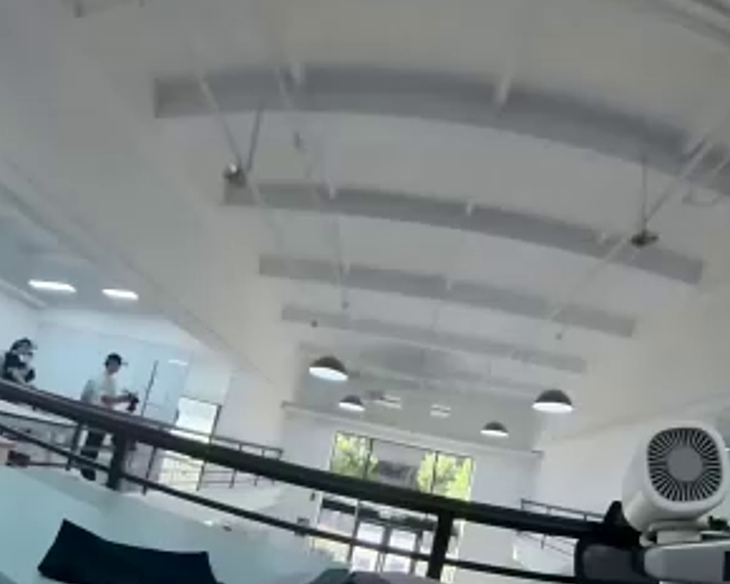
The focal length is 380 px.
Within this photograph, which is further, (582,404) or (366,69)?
(582,404)

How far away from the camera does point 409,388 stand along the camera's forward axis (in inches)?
270.34

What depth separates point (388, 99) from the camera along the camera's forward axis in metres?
2.98

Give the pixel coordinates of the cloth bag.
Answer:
[132, 560]

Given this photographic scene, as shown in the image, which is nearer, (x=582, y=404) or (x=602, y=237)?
(x=602, y=237)

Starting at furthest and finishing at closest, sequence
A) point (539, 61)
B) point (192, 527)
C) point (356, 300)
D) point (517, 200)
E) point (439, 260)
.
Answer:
point (356, 300)
point (439, 260)
point (517, 200)
point (539, 61)
point (192, 527)

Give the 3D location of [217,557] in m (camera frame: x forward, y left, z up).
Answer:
(0.792, 0.390, -0.682)

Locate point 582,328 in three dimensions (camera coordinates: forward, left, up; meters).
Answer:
(5.351, -3.282, -0.439)

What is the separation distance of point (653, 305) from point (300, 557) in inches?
225.11

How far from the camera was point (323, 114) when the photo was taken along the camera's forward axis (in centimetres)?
307.4

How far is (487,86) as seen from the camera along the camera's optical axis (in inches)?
110.31

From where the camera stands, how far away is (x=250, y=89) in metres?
3.10

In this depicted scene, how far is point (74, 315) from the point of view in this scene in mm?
5943

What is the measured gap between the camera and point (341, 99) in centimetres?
303.0

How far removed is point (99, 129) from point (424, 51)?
8.283 ft

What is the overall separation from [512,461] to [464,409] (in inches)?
53.43

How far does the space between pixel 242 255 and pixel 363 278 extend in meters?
1.82

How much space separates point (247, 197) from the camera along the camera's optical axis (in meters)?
4.61
